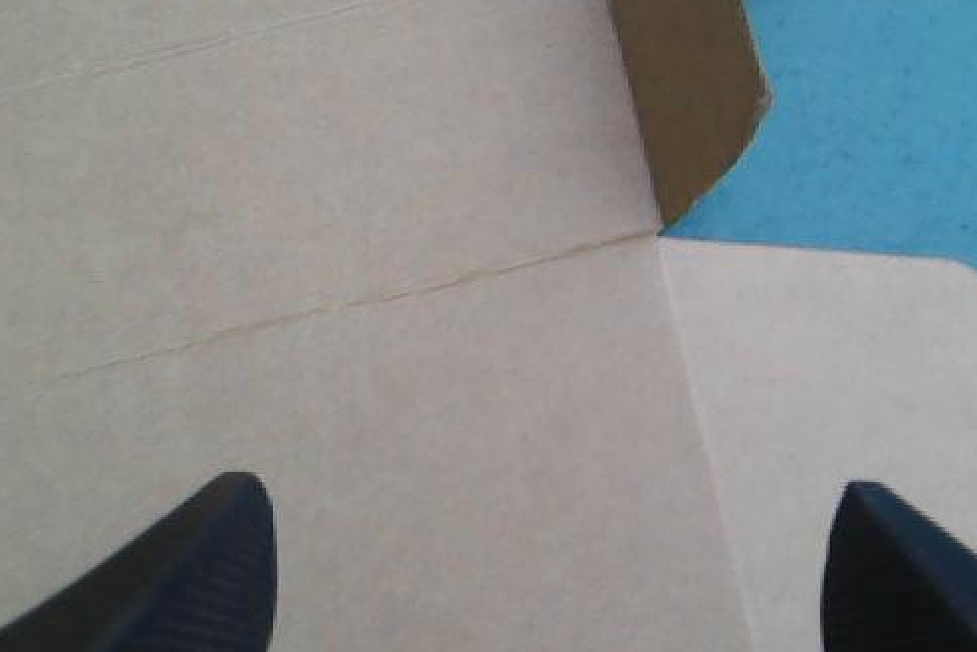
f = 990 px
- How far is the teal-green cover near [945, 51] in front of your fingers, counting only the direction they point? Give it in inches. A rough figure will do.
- I'd say 9 inches.
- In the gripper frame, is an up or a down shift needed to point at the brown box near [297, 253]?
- In the end effector's frame, pointing straight at the brown box near [297, 253] requires the gripper to move down.
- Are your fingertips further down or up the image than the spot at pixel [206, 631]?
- In the image, the fingertips appear further up.
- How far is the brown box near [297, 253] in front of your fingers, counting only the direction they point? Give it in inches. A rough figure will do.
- I'd say 8 inches.
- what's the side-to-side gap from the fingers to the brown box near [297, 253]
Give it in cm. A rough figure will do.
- 8 centimeters left to line up with the brown box near [297, 253].
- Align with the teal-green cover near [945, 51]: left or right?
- Right for the teal-green cover near [945, 51].
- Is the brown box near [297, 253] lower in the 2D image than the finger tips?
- No.
